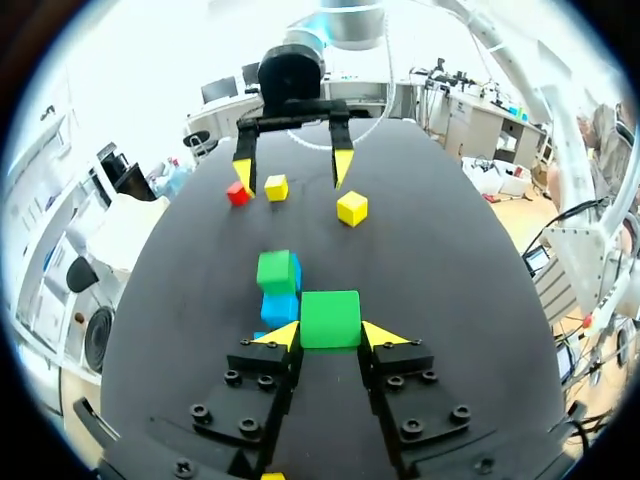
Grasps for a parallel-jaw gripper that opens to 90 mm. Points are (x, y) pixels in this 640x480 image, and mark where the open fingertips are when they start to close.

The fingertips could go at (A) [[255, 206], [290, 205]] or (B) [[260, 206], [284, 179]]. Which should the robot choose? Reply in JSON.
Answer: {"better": "B", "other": "misses"}

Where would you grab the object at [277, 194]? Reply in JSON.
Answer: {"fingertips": [[264, 193], [293, 190]]}

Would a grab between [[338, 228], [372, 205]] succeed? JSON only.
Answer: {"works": true}

